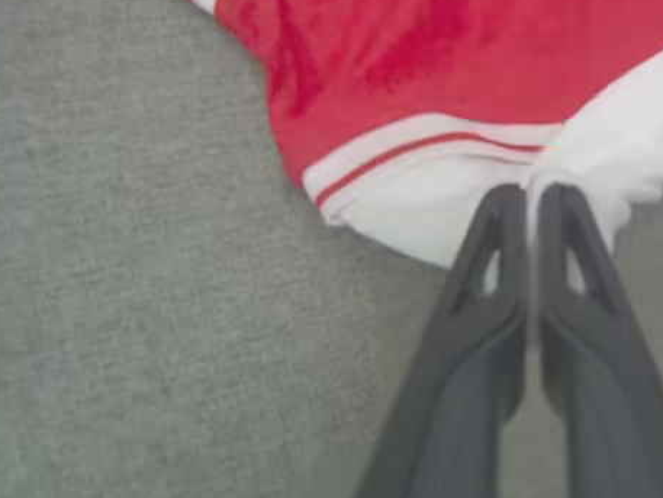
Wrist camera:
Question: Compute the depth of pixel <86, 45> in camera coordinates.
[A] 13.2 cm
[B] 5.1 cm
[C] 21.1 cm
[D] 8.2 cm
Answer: C

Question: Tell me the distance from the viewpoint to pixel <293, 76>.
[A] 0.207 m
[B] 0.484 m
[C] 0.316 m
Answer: A

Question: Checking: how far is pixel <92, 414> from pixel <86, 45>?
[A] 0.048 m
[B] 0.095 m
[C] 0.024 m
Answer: B

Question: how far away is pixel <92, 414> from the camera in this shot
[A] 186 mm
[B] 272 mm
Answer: A

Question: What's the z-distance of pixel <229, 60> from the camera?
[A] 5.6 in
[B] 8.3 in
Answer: B

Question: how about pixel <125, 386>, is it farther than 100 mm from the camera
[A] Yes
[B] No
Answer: A

